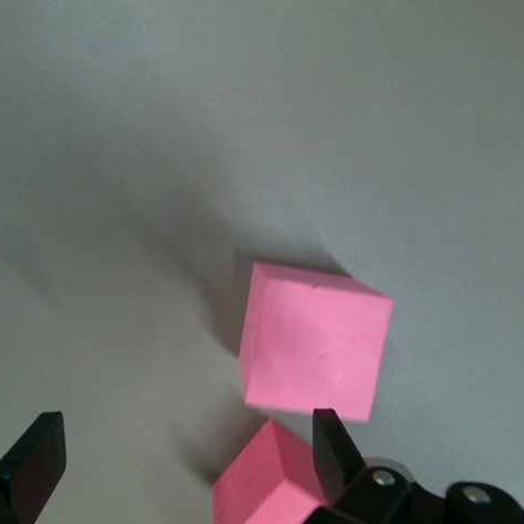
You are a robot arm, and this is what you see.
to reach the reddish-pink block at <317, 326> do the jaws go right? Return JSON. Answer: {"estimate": true}
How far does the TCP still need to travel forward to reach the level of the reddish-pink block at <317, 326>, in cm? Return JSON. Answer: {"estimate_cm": 2.8}
